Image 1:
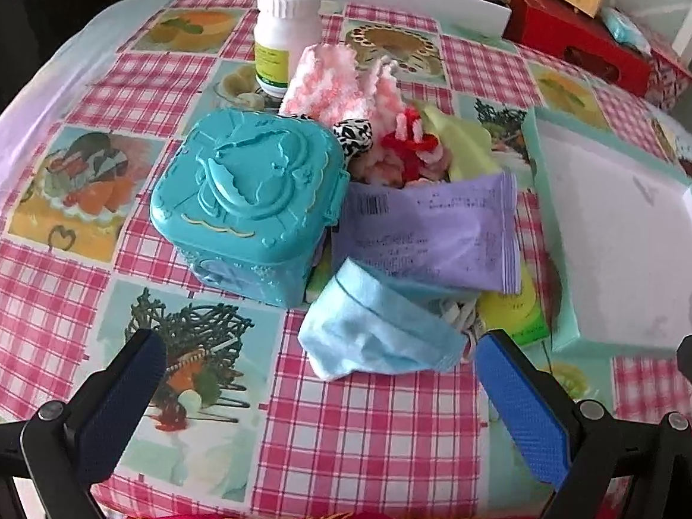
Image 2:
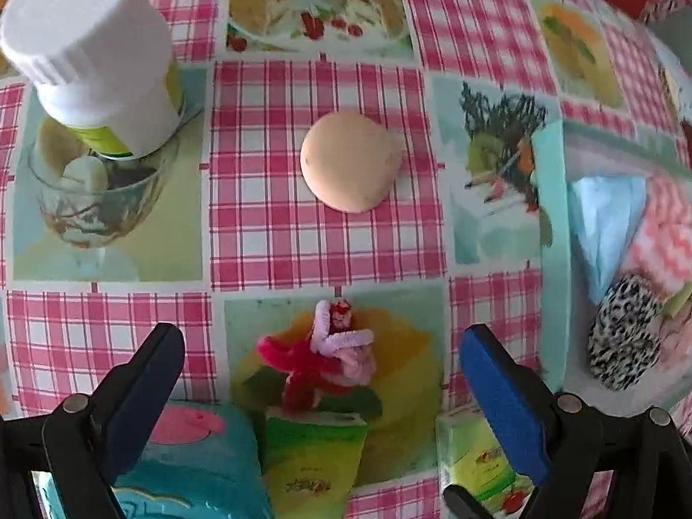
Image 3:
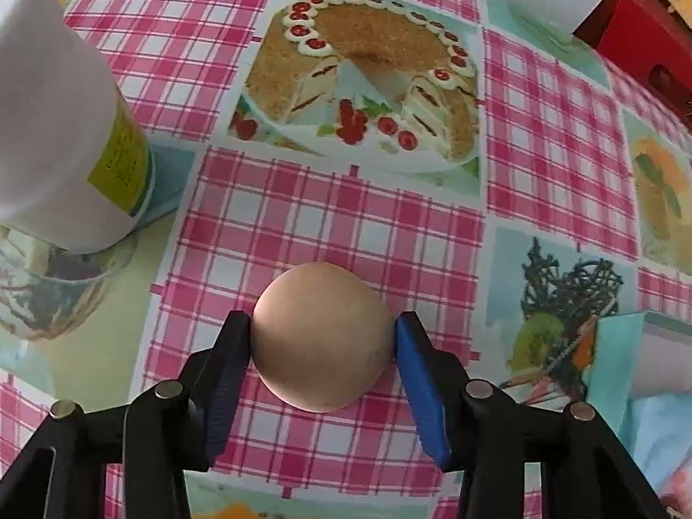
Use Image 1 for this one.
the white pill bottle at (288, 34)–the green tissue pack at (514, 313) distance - 26 cm
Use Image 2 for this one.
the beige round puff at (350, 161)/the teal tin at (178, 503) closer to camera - the teal tin
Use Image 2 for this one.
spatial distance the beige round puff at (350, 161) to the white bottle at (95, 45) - 12 cm
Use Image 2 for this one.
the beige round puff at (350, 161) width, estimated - 5 cm
